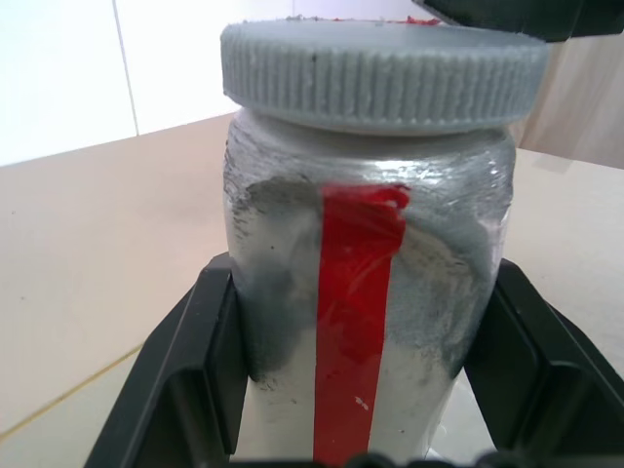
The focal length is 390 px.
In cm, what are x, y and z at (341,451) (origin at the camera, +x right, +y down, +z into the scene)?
(0.6, 4.5, 7.9)

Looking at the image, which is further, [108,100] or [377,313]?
[108,100]

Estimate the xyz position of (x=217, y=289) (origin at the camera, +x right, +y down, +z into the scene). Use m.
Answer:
(-0.017, 0.010, 0.071)

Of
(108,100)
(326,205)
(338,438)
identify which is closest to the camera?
(326,205)

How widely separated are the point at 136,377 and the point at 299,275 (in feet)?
0.10

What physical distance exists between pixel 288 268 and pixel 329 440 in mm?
41

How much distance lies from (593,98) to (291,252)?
1.20 metres

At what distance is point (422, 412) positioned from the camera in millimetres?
77

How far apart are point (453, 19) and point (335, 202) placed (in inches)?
2.26

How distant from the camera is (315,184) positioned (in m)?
0.06

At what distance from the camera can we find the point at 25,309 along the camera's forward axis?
0.26 meters

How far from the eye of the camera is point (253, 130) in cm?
6.0

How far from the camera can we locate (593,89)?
0.95 meters

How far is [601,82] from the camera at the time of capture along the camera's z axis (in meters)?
0.93

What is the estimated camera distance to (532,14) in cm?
8.0

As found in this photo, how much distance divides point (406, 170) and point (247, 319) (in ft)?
0.13

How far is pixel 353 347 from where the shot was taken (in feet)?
0.21

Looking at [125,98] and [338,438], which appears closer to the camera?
[338,438]

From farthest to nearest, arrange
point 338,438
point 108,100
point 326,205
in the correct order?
point 108,100 > point 338,438 > point 326,205

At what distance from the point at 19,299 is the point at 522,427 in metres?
0.31

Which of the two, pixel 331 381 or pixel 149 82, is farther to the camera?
pixel 149 82

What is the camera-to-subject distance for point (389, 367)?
6.7 cm

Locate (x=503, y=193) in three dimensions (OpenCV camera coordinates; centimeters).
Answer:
(3.0, -0.7, 6.1)
